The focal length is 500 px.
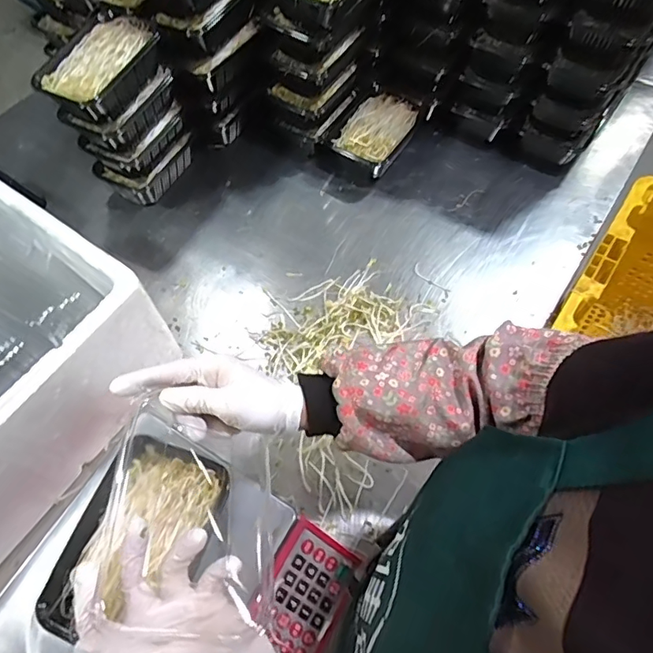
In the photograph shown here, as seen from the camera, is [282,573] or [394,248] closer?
[282,573]

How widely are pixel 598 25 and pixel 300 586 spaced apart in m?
0.816

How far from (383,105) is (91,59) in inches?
19.57

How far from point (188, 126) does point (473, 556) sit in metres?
0.806

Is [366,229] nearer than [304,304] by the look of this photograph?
No

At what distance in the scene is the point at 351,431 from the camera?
16.93 inches

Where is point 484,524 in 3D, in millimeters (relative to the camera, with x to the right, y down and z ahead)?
(95, 119, 315)

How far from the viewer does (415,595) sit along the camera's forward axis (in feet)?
1.116

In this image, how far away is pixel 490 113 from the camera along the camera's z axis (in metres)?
0.871

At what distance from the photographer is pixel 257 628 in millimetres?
349

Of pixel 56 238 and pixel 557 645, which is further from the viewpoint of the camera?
pixel 56 238

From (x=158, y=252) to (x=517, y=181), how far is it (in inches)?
25.29

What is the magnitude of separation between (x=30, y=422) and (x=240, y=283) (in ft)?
1.238

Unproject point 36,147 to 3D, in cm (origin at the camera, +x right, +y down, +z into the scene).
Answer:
(-58.6, -36.2, 94.6)

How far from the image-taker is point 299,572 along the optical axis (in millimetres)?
546

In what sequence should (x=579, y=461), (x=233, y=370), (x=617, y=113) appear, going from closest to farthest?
(x=579, y=461) < (x=233, y=370) < (x=617, y=113)

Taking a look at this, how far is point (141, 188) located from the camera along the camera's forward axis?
821mm

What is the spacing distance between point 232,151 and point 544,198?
57.2 centimetres

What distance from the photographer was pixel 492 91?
2.752 ft

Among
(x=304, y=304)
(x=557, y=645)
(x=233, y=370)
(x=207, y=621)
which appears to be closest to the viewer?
(x=557, y=645)

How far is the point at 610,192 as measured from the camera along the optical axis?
0.890 meters

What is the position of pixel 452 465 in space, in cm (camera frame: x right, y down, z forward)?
(9.4, 10.5, 39.3)

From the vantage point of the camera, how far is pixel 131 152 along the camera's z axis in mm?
763
